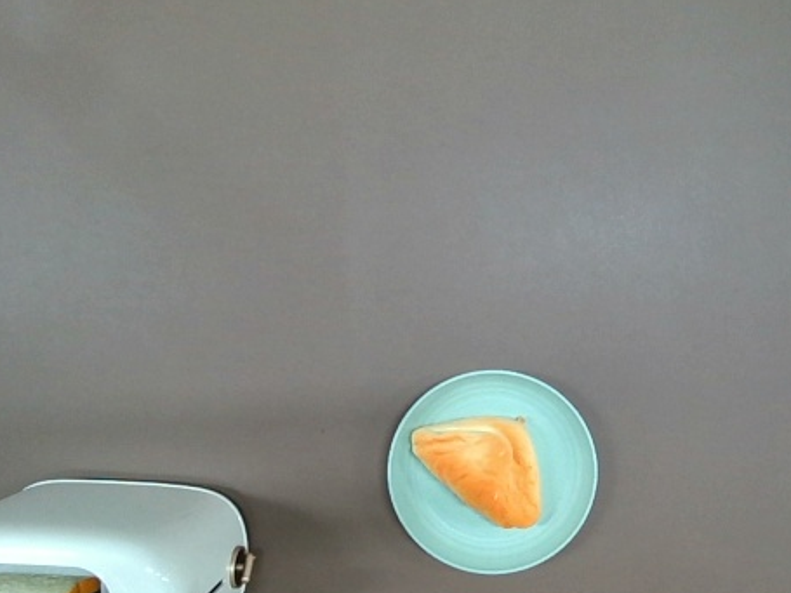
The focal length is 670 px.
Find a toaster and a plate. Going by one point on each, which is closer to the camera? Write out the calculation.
Toaster: at (91, 555), depth ≈ 50.4 cm
Plate: at (571, 475), depth ≈ 65.1 cm
Depths: 50.4 < 65.1
Answer: toaster
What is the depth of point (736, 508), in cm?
66.9
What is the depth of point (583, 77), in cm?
61.3
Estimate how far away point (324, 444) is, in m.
0.654
